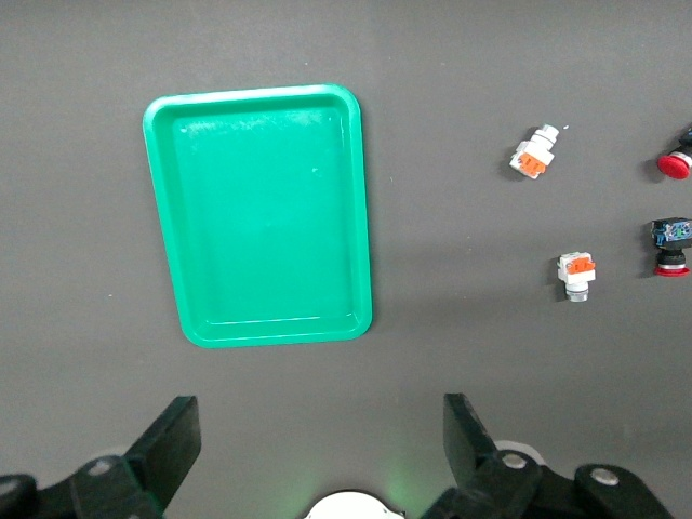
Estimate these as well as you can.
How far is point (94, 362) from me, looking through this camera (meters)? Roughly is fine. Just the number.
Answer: 0.62
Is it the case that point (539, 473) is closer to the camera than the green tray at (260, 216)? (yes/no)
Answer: Yes
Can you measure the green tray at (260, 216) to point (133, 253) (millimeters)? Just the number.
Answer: 186
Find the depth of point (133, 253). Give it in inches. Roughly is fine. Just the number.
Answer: 23
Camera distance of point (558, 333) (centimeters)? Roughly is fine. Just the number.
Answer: 61
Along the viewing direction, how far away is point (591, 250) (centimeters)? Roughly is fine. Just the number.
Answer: 58
